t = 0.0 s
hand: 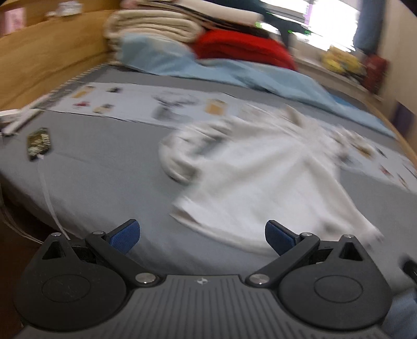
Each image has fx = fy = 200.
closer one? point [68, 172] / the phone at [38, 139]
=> Point [68, 172]
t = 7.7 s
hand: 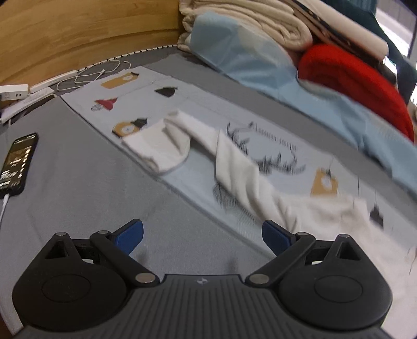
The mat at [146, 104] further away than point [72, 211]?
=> Yes
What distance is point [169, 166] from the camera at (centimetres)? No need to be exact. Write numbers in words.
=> Thirty-two centimetres
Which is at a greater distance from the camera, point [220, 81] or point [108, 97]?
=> Point [220, 81]
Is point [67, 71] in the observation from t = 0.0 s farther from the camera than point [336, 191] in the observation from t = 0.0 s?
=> Yes
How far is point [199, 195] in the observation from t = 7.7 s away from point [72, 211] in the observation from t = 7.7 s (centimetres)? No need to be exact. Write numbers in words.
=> Twenty centimetres
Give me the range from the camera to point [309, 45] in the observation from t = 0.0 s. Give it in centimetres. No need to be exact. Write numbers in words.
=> One hundred sixty-four centimetres
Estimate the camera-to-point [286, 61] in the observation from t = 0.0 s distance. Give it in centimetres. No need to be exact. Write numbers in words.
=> Eighty-two centimetres
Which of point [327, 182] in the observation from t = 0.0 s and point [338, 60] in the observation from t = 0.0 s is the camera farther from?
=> Point [338, 60] in the observation from t = 0.0 s
